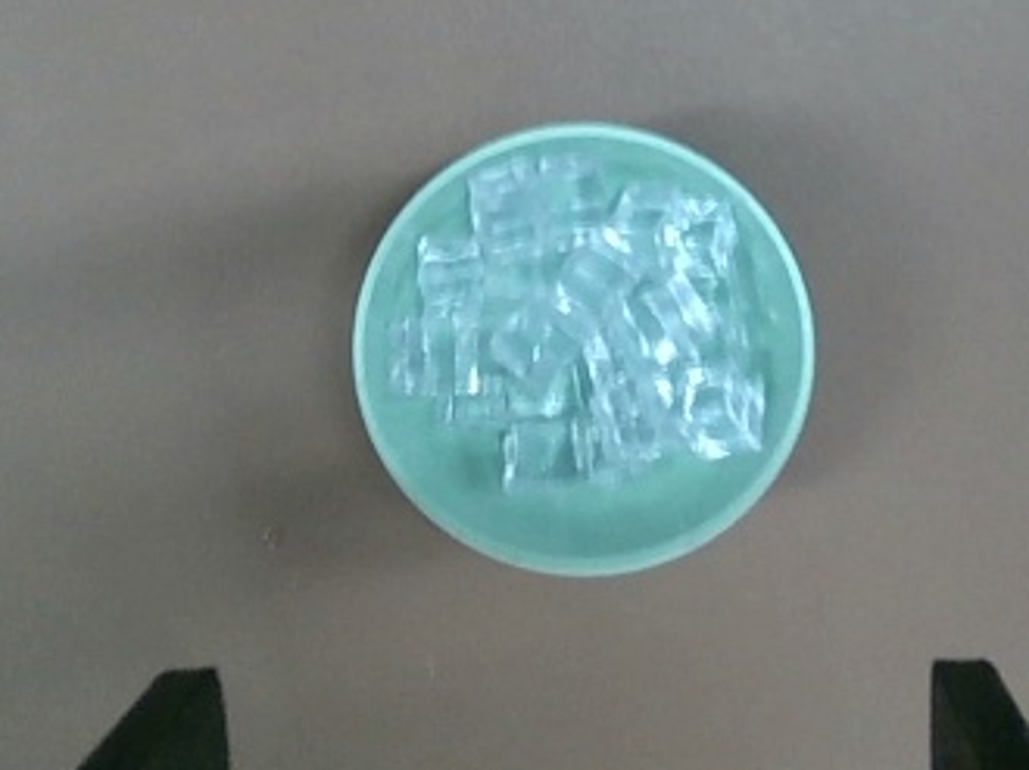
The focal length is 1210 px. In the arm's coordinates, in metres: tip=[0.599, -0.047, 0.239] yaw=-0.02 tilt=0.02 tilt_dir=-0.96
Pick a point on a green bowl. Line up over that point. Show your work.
Green bowl: at (578, 531)
Spot straight below the gripper: (608, 346)
Error right in the image ≈ -0.010 m
Error up in the image ≈ -0.056 m
Image right, in the arm's axes = (cos(yaw), sin(yaw)) = (cos(-0.02), sin(-0.02)) = (1.000, -0.020)
Image up, in the arm's axes = (-sin(yaw), cos(yaw)) = (0.020, 1.000)
Move = error right · image right + error up · image up = -0.010 · (1.000, -0.020) + (-0.056) · (0.020, 1.000) = (-0.011, -0.056) m
Target = tip + move = (0.599, -0.047) + (-0.011, -0.056) = (0.588, -0.103) m
Distance to move = √((-0.011)² + (-0.056)²) = 0.057 m
Already lined up (within 0.02 m)? 0.057 ≥ 0.02, so no
